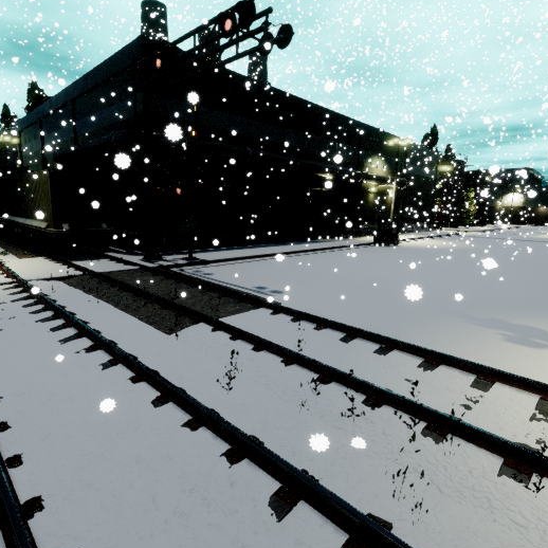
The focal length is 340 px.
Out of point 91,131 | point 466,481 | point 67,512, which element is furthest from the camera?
point 91,131

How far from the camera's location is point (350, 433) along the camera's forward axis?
453 cm

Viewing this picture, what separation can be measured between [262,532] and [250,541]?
0.13 m

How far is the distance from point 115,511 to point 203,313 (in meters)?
6.21

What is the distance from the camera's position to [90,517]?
3.00 metres

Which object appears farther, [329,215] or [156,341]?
[329,215]

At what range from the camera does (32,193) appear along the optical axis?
56.0 feet

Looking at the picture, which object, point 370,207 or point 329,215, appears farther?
point 370,207

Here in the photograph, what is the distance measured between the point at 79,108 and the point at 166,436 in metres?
26.9

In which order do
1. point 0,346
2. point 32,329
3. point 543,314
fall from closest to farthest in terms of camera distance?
point 0,346 → point 32,329 → point 543,314

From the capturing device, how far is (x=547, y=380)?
6.37m

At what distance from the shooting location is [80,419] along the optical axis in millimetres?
4396

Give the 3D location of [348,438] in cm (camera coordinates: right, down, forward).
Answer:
(96, 213, 444)

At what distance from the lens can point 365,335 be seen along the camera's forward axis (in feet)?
25.0

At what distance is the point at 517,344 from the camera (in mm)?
8226

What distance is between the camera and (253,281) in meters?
13.8

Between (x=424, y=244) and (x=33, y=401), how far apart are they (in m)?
32.8

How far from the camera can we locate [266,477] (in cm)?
357

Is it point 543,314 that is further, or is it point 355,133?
point 355,133

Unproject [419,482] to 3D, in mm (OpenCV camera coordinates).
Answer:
(1573, 2268, 3743)

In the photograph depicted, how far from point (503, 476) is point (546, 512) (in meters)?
0.44

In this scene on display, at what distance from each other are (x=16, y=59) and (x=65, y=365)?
10.2 m

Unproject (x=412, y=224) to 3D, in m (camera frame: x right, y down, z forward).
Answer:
(18.38, -6.55, 45.86)
